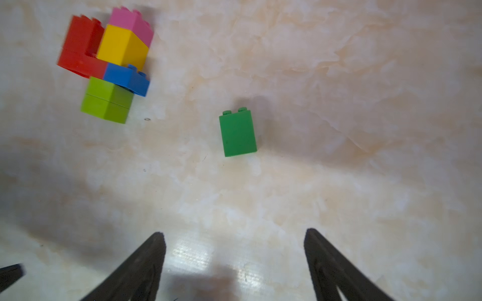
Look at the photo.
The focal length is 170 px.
**Question:** Hey, can you tell me whether the blue brick @ (x=124, y=76) is to the left of the gripper? Answer in JSON.
**Answer:** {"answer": true}

**Question:** In this image, would the green brick @ (x=236, y=123) be right or left of the pink end brick @ (x=126, y=19)? Answer in JSON.
**Answer:** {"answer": "right"}

**Question:** Direction in the image for moving the green brick @ (x=236, y=123) to the blue brick @ (x=124, y=76)? Answer up or down. Answer in JSON.
**Answer:** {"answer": "up"}

**Question:** Down or up — which way should the gripper shift in the frame to retreat from the pink end brick @ (x=126, y=19)? Answer in JSON.
**Answer:** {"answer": "down"}

